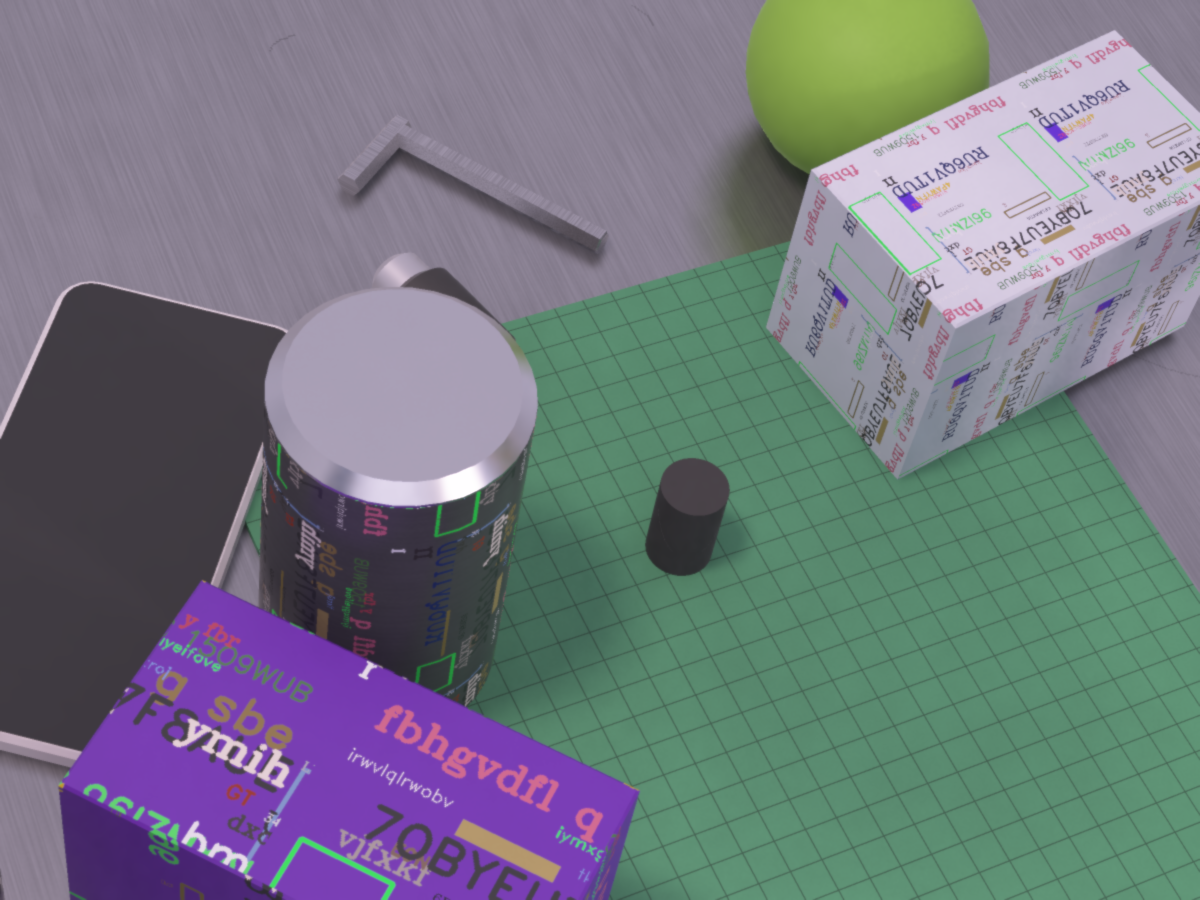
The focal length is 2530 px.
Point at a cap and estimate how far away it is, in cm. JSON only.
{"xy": [687, 516], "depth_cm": 70.8}
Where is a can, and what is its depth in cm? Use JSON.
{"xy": [396, 481], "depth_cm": 59.2}
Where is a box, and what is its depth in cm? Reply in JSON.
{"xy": [995, 251], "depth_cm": 72.0}
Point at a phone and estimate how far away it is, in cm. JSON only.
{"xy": [117, 497], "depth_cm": 71.8}
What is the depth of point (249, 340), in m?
0.756
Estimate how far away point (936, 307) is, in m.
0.706
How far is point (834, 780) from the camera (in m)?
0.700
